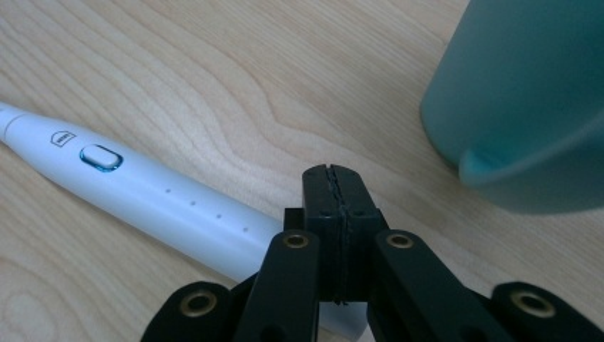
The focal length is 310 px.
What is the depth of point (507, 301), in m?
0.055
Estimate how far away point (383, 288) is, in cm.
6.7
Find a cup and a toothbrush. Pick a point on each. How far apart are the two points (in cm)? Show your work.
Cup: at (526, 91), depth: about 8.5 cm
Toothbrush: at (143, 188), depth: about 11.6 cm
Difference across the image: about 12.5 cm
Depth difference = 11.6 - 8.5 = 3.1 cm
Distance = sqrt(difference across the image^2 + depth difference^2) = sqrt(12.5^2 + 3.1^2) = 12.9 cm
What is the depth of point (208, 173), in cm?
13.2
